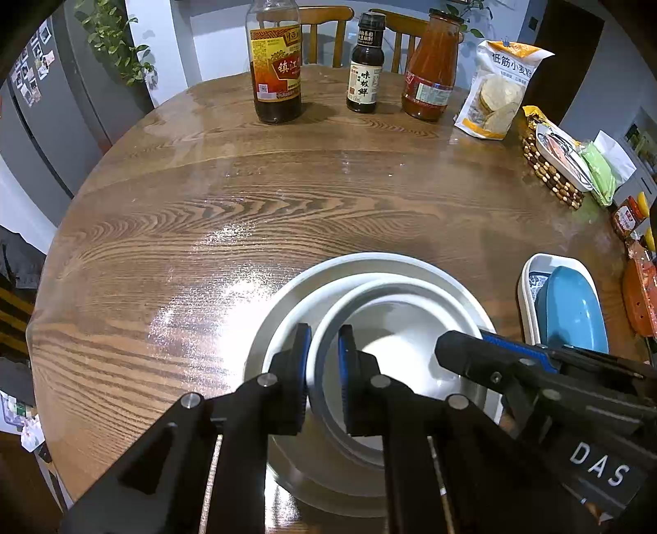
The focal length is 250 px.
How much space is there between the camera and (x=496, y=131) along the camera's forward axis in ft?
0.966

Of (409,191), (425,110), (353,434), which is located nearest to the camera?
(353,434)

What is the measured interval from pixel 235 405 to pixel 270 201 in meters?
0.195

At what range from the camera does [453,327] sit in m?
0.109

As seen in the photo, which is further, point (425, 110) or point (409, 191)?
point (425, 110)

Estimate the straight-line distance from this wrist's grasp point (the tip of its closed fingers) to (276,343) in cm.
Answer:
2.9

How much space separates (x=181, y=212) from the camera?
0.714 ft

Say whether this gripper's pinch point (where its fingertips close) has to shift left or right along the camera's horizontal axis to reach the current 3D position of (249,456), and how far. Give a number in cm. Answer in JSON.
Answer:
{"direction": "left", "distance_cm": 1.9}

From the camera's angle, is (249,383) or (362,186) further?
(362,186)

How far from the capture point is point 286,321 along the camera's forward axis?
4.66 inches

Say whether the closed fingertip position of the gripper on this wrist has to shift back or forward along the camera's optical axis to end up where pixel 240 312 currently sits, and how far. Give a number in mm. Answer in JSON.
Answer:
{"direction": "forward", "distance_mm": 46}

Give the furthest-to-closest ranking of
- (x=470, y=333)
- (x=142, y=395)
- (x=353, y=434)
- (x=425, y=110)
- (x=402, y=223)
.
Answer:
(x=425, y=110) → (x=402, y=223) → (x=142, y=395) → (x=470, y=333) → (x=353, y=434)

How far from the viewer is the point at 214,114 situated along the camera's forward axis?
31.0cm

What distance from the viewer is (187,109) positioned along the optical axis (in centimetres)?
32.8

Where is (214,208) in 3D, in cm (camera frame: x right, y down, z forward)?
(-11.1, -5.8, 22.0)

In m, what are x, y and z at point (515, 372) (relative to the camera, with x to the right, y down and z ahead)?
(0.066, 0.037, 0.066)

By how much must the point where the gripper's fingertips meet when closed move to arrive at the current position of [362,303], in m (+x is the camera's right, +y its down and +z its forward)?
(0.015, -0.019, -0.020)

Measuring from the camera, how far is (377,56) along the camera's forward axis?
235 millimetres

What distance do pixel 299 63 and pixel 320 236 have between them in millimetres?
224

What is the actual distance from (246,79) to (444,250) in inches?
19.27

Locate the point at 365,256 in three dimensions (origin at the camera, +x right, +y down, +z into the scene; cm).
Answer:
(1.9, -0.6, 13.4)

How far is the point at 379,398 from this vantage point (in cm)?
7.1

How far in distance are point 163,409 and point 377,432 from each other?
0.540 ft

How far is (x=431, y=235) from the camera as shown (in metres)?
0.217

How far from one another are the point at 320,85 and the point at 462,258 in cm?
37.5

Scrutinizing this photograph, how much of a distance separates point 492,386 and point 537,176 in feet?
1.357

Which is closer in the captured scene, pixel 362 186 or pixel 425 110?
pixel 362 186
